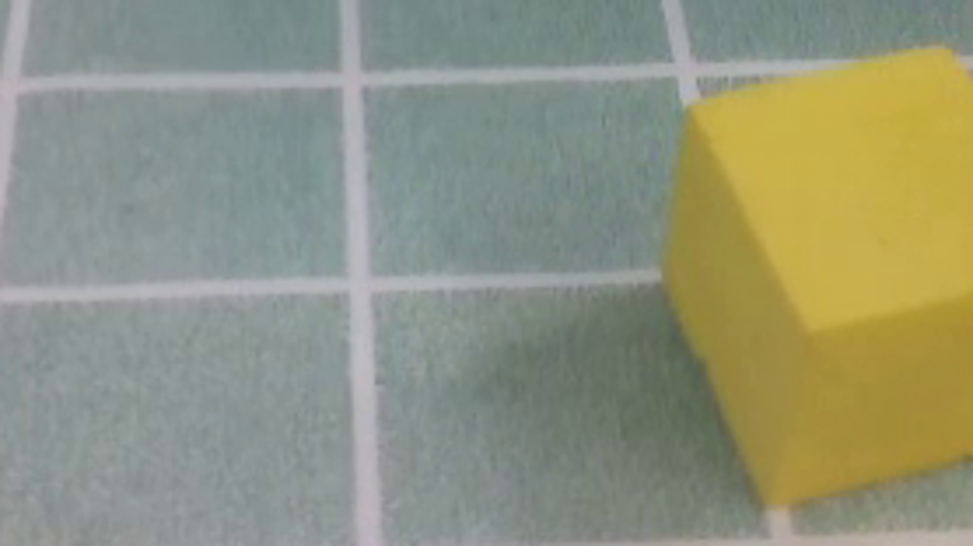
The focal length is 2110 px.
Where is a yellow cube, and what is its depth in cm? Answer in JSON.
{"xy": [869, 271], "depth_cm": 22.7}
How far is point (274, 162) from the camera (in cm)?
28.5
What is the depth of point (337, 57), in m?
0.30
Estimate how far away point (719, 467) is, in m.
0.25
